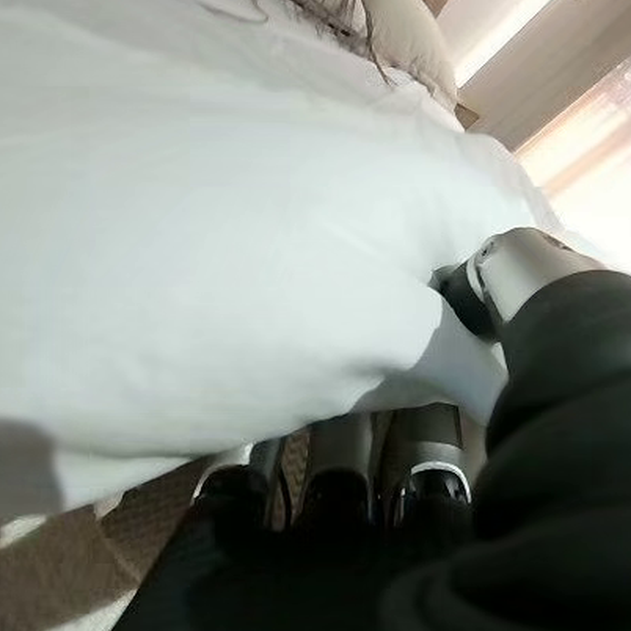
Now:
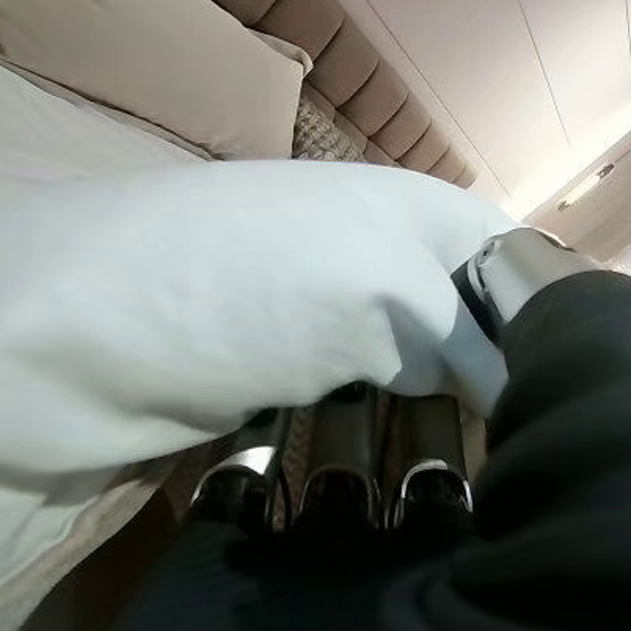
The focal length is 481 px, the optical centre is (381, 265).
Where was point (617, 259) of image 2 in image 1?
out of view
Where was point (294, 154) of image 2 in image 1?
out of view
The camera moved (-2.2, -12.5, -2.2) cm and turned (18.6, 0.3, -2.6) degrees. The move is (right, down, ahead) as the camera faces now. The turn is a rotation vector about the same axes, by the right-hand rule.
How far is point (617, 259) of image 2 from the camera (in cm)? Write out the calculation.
Match in image 1: out of view, so can't triangulate
Depth by eye ~ 327.8 cm
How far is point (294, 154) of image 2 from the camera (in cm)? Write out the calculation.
Match in image 1: out of view, so can't triangulate
Depth by eye ~ 123.0 cm
